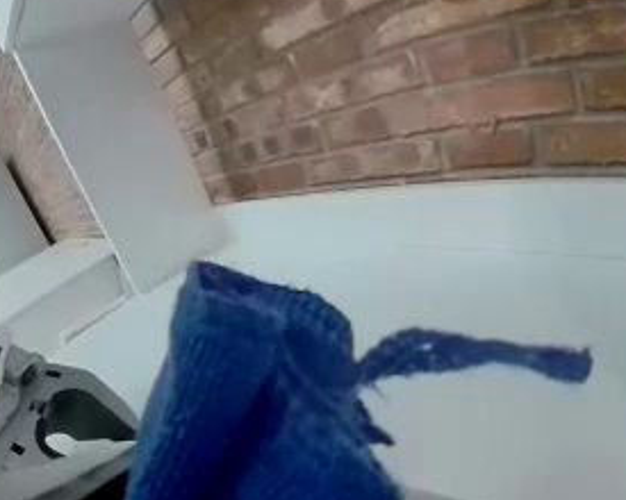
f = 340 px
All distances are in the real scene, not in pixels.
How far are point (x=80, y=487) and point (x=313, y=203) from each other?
20 inches.
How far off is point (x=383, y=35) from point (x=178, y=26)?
16 inches.
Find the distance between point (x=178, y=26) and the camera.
23 inches.
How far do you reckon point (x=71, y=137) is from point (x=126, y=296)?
29 inches.
